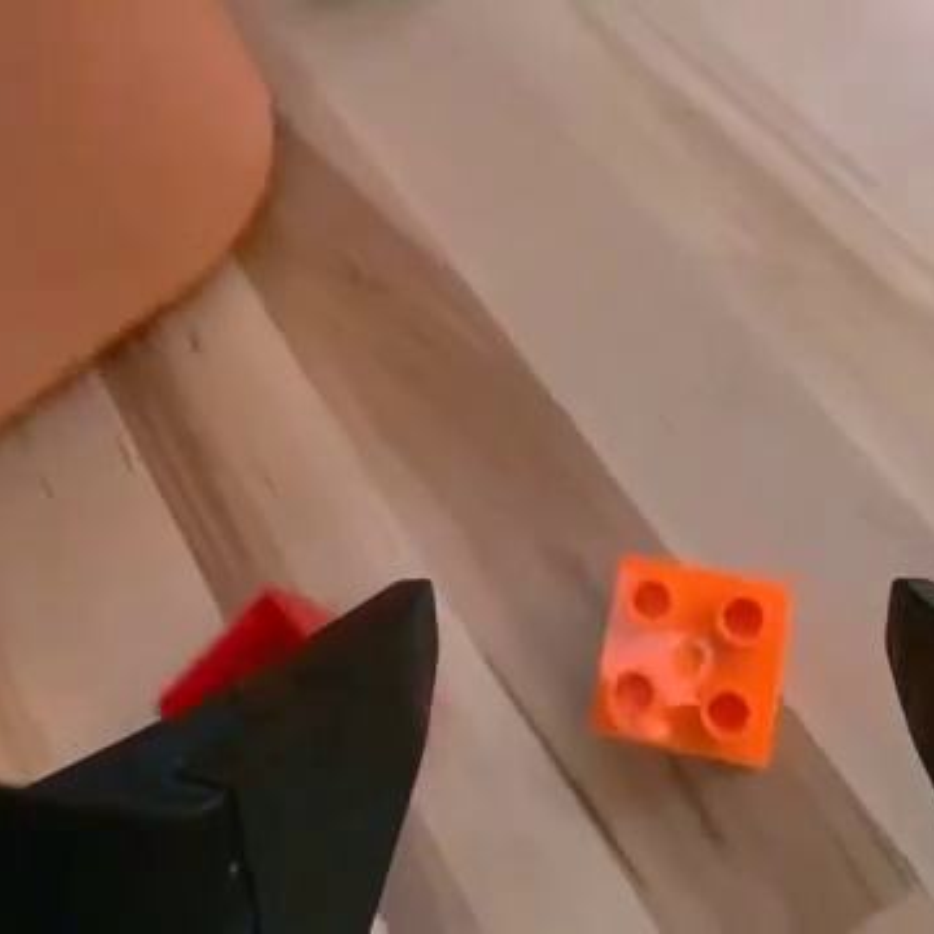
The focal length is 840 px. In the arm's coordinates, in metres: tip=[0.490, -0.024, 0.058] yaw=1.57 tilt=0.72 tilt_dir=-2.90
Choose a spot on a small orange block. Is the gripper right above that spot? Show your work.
Small orange block: pixel (688, 691)
Where the gripper would land: (701, 650)
Gap right in the picture ≈ -0.002 m
Gap up in the picture ≈ -0.007 m
Picture right, in the arm's axes = (cos(yaw), sin(yaw)) = (cos(1.57), sin(1.57)) = (0.001, 1.000)
Picture up, in the arm's axes = (-sin(yaw), cos(yaw)) = (-1.000, 0.001)
Move = gap right × picture right + gap up × picture up = -0.002 × (0.001, 1.000) + (-0.007) × (-1.000, 0.001) = (0.007, -0.002) m
Goal = tip + move = (0.490, -0.024) + (0.007, -0.002) = (0.497, -0.026) m
Length of the move = √(0.007² + (-0.002)²) = 0.007 m
Lined up (within 0.02 m)? 0.007 < 0.02, so yes
